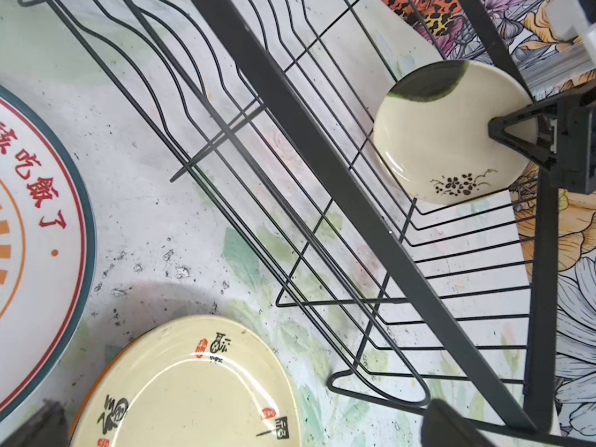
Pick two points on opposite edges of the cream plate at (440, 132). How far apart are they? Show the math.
True size ≈ 14.9 cm
Opposite edges: (446, 205), (455, 60)
Apparent size = √((455 - 446)² + (205 - 60)²) = 145 px
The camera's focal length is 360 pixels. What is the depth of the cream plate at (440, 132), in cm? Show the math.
Depth = focal length · true size / apparent size = 360 · 14.9 / 145 = 37.0 cm
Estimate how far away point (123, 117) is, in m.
0.273
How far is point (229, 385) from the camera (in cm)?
24.8
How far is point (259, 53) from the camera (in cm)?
13.7
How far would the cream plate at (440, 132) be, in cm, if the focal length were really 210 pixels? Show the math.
Depth = focal length · true size / apparent size = 210 · 14.9 / 145 = 21.6 cm
